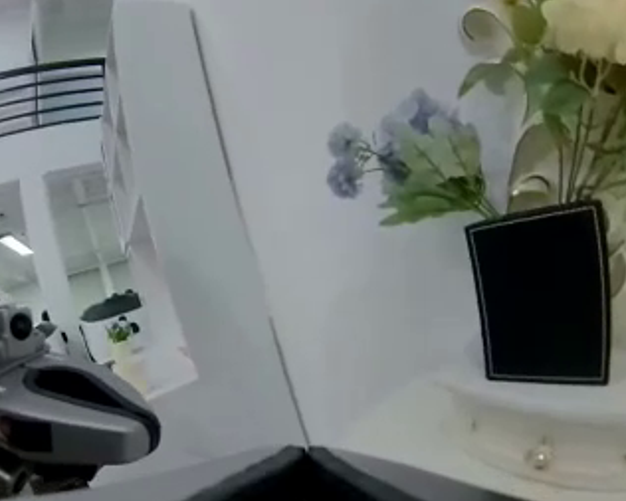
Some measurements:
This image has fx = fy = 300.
Q1. Judge whether pixel 462,244 lies more than 0.26 meters away from the camera. (Y/N)
A1. Y

Q2. What distance is pixel 274,199 from the camera at?
A2. 0.705 meters

Q3. Estimate how far pixel 333,84 lies from pixel 529,480 in the physical scene.
A3. 0.583 meters

Q4. is pixel 345,218 closer than 0.8 meters to the camera
(Y/N)
A4. Y

Q5. Looking at this photo, what's the depth of pixel 80,402?
A5. 0.126 meters

Q6. Distance between pixel 345,218 and pixel 274,199 please
A6. 0.232 meters

Q7. Given pixel 333,84 and pixel 56,286, return the one closer to the camera.
A7. pixel 333,84

Q8. How long would a straight line from pixel 80,402 to pixel 462,244 be?
A8. 0.419 meters

